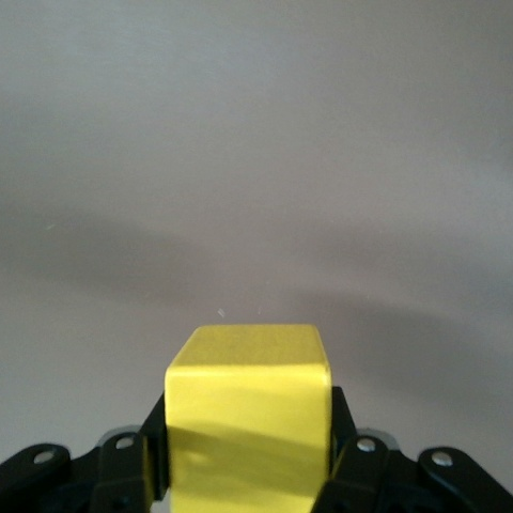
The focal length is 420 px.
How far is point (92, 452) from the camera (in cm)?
11.3
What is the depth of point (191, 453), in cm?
12.9
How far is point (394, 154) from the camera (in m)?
0.293
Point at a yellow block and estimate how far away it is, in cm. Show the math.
Pixel: (250, 387)
Edge pixels: (167, 418), (329, 418)
Apparent size = 329 - 167 = 162 px
Physical size ≈ 5.1 cm
Depth = focal length × physical size / apparent size = 420 × 5.1 / 162 = 13.2 cm
